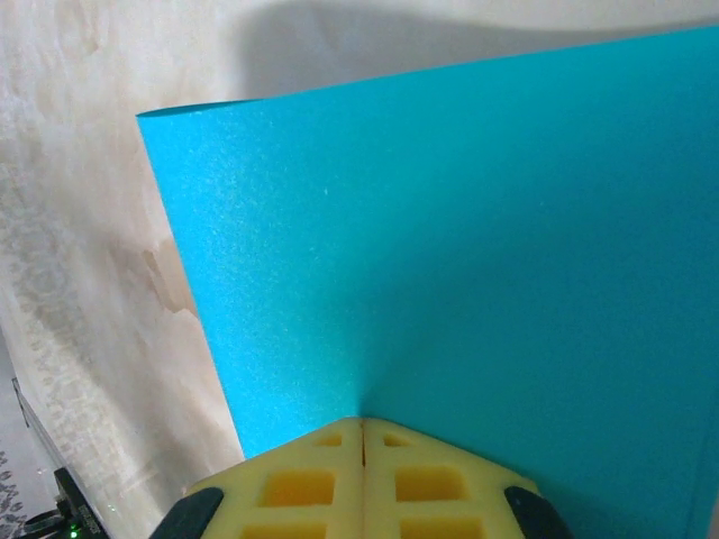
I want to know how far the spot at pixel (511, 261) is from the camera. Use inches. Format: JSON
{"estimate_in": 2.4}
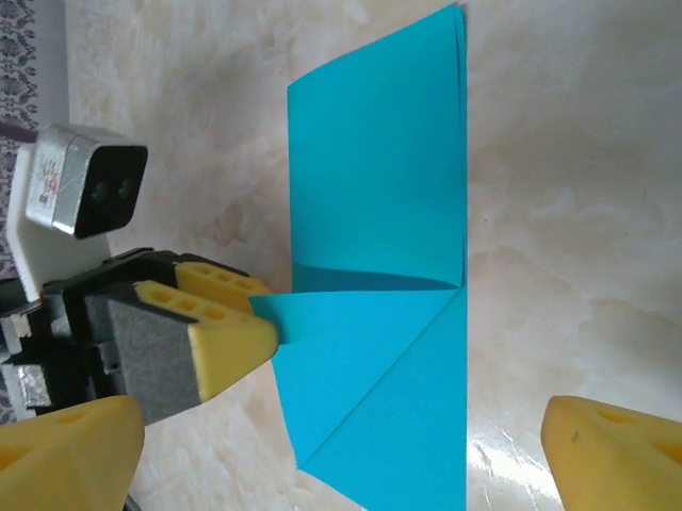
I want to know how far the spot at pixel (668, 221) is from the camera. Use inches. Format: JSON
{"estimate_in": 4.0}
